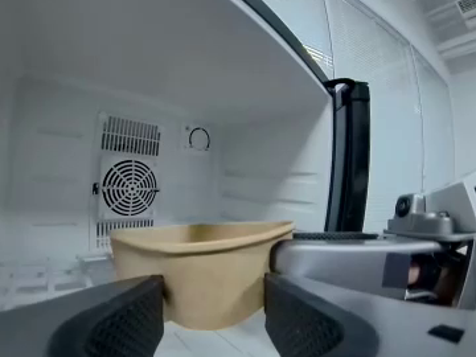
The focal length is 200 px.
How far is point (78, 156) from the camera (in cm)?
23.1
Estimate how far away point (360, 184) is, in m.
0.233
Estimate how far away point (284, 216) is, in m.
0.283
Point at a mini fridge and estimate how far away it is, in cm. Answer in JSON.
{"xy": [45, 76], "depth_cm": 18.7}
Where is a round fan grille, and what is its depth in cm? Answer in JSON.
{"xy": [128, 188], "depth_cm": 26.6}
